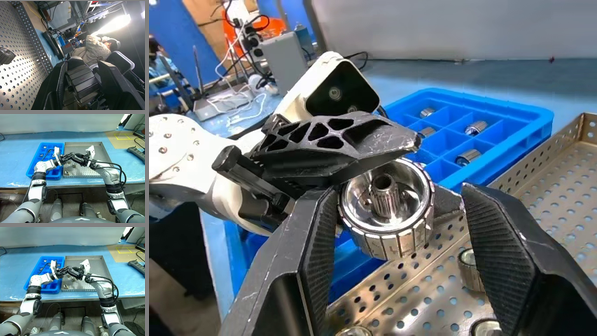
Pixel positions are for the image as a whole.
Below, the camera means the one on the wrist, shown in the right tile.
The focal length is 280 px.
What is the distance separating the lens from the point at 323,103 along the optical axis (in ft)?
0.55

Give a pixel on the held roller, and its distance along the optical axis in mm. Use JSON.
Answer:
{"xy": [388, 206], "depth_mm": 104}

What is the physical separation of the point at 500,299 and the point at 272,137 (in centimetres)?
10.9

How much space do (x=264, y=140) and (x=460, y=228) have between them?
206mm

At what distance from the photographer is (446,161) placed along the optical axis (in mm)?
317

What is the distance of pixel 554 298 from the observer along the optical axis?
0.06 m

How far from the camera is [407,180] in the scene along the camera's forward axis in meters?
0.11

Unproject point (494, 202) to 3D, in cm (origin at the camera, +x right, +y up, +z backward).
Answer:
(3.7, -1.0, -8.1)

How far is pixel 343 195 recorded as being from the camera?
0.352ft

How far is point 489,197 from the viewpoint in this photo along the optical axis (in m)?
0.09

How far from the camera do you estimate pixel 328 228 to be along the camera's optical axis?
0.09 m

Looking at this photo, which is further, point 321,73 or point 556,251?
point 321,73

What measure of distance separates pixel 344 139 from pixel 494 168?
23.5 centimetres

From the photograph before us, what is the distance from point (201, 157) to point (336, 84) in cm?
10.8

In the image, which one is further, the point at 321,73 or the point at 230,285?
the point at 230,285

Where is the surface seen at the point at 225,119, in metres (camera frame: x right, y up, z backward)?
(-0.472, 0.161, -0.897)

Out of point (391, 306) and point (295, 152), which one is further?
point (391, 306)

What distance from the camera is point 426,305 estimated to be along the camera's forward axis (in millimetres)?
224
